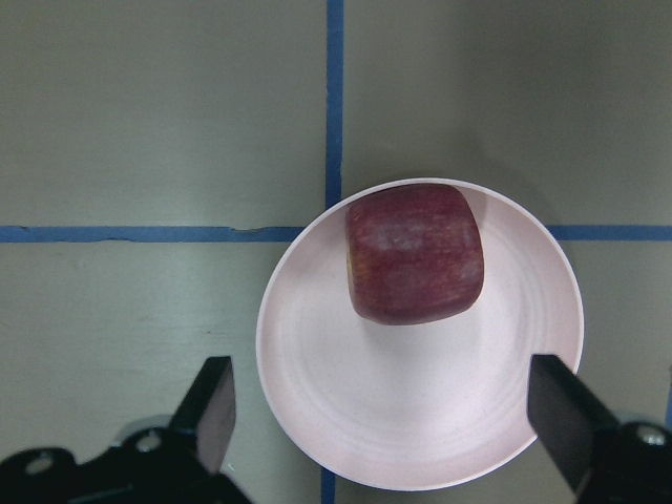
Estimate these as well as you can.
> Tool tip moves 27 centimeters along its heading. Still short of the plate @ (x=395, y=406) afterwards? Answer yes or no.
no
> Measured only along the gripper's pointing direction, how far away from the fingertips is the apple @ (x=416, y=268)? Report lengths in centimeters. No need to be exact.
Projected onto the approach axis, the distance from the fingertips to the apple @ (x=416, y=268) comes to 7 centimeters.
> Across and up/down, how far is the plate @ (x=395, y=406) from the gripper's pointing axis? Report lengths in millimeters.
Aligning the claw with the plate @ (x=395, y=406) in the gripper frame takes 19 millimeters right and 98 millimeters down.
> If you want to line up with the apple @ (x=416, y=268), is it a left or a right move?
In the photo, the apple @ (x=416, y=268) is found to the right of the gripper.
